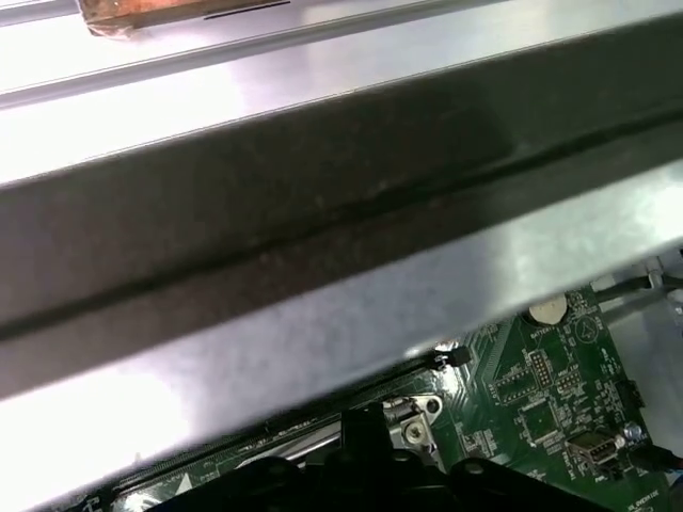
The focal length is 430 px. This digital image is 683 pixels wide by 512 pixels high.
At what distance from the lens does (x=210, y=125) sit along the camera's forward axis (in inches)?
7.85

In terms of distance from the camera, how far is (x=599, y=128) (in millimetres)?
33

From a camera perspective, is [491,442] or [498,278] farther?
[491,442]

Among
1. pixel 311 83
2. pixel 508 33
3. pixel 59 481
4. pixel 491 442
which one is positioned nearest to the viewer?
pixel 59 481

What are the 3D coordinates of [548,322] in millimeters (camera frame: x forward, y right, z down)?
(188, 93, 28)

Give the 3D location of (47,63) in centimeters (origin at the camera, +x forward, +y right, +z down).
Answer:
(19.0, -13.2, -8.9)

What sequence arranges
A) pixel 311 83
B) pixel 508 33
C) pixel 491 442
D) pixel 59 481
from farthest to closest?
1. pixel 508 33
2. pixel 311 83
3. pixel 491 442
4. pixel 59 481

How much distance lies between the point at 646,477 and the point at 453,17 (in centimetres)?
25.0

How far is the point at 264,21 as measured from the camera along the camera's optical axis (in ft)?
0.693

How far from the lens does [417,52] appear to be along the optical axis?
0.224m

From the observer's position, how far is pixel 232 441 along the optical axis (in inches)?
6.46

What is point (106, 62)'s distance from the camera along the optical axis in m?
0.195

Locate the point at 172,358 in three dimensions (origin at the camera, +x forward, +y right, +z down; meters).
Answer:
(0.026, -0.010, 0.006)

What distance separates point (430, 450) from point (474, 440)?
0.023 m

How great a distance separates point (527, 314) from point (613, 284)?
0.070 m

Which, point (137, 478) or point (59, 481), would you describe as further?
point (137, 478)

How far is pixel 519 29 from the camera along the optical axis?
237mm

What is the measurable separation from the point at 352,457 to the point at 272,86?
17.4 cm

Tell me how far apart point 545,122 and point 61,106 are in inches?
8.63

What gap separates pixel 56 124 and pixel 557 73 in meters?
0.216

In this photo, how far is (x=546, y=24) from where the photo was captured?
0.792ft

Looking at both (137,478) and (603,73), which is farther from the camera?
(137,478)

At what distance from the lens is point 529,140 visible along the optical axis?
31 millimetres
